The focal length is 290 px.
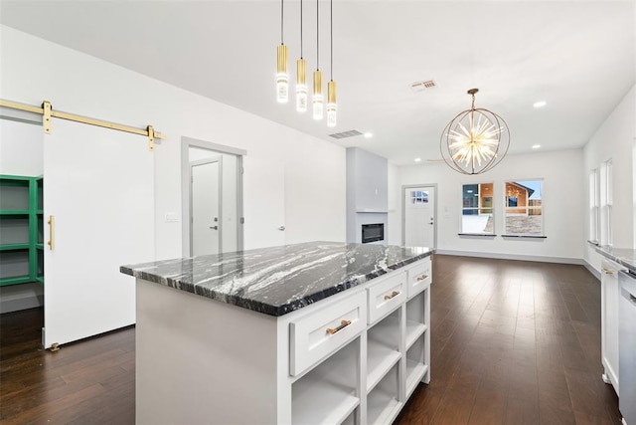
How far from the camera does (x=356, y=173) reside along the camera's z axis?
6375 mm

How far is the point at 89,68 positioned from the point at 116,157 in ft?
2.75

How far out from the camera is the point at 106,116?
9.37ft

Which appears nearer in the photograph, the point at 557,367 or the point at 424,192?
the point at 557,367

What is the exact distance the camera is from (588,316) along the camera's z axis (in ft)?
10.7

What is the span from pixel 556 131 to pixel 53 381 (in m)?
7.32

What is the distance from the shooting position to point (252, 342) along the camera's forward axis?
3.03ft

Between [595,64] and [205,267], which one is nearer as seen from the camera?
[205,267]

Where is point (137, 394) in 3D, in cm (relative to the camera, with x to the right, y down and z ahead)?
(-87, 87, 141)

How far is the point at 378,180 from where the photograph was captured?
7215 mm

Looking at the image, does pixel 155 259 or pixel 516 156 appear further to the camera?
pixel 516 156

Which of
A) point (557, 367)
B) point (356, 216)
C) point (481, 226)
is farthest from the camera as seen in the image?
point (481, 226)

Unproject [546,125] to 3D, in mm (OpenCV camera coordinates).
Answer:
(3778, -1432, 4855)

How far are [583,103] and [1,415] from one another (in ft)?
20.6

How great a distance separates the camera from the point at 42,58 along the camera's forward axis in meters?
2.49

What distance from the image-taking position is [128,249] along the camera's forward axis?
2953 mm

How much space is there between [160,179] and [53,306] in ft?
4.83

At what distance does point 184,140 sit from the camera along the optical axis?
11.3 ft

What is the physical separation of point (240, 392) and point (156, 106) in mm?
3246

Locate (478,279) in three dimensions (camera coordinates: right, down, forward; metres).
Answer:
(2.80, 1.16, 5.12)

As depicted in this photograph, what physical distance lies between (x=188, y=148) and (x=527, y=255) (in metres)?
7.76

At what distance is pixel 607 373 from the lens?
1.95 m

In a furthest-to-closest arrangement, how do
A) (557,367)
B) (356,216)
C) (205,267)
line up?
(356,216)
(557,367)
(205,267)
